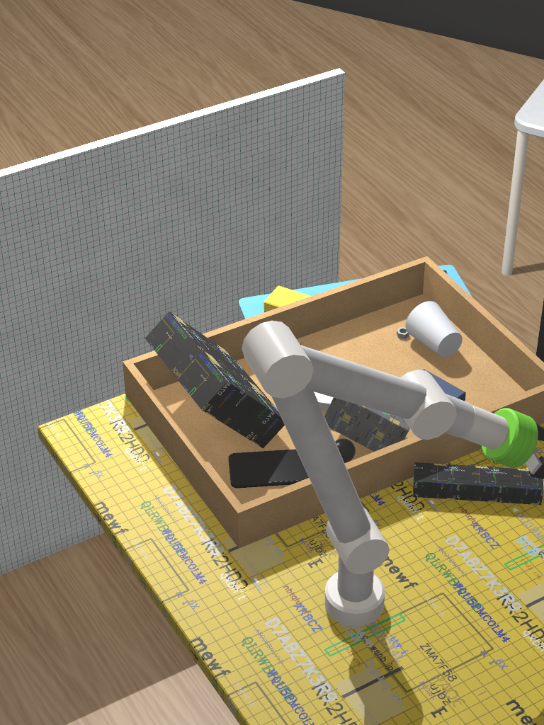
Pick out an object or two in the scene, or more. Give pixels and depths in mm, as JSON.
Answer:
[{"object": "ball", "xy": [346, 449], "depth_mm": 2380}, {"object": "phone", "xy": [265, 469], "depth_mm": 2384}]

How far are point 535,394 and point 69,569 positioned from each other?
1.184m

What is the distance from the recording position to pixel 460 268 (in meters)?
3.968

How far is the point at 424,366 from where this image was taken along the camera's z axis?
258.8cm

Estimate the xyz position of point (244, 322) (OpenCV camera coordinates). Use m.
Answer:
(-0.047, -0.068, 2.567)

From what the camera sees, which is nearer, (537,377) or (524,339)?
(537,377)

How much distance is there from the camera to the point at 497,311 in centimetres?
382.8

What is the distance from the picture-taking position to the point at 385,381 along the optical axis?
6.383 feet

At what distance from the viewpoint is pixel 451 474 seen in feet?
7.681

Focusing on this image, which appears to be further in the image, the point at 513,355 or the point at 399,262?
the point at 399,262

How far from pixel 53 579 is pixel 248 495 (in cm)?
92.4

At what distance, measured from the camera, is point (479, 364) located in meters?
2.590

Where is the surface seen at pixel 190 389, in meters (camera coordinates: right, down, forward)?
(-0.125, 0.042, 2.339)

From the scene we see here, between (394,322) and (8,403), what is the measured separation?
2.515 feet

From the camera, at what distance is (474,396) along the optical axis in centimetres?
252.8

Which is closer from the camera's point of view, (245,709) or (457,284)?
(245,709)

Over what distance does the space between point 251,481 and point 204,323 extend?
0.740 meters

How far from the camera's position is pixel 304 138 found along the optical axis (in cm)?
290.7
